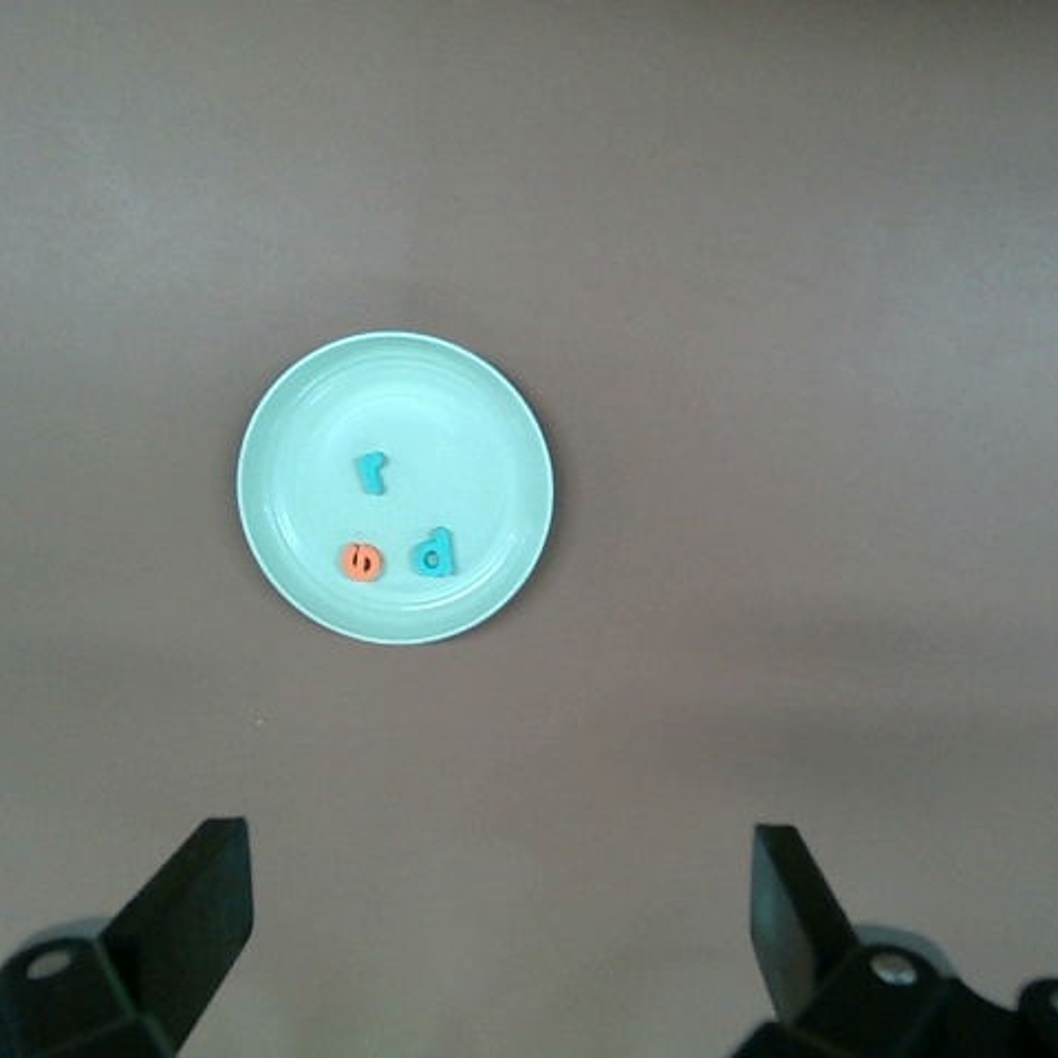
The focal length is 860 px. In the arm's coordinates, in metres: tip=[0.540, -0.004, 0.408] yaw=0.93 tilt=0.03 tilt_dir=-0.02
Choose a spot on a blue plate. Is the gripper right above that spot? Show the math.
Blue plate: pixel (395, 483)
Going straight down, the gripper lands at: (532, 541)
Offset right in the picture ≈ -0.089 m
Offset up in the picture ≈ 0.037 m
Picture right, in the arm's axes = (cos(yaw), sin(yaw)) = (cos(0.93), sin(0.93)) = (0.598, 0.802)
Picture up, in the arm's axes = (-sin(yaw), cos(yaw)) = (-0.802, 0.598)
Move = offset right × picture right + offset up × picture up = -0.089 × (0.598, 0.802) + 0.037 × (-0.802, 0.598) = (-0.083, -0.049) m
New position = tip + move = (0.540, -0.004) + (-0.083, -0.049) = (0.457, -0.053) m
Length of the move = √((-0.083)² + (-0.049)²) = 0.096 m
Lined up (within 0.02 m)? 0.096 ≥ 0.02, so no
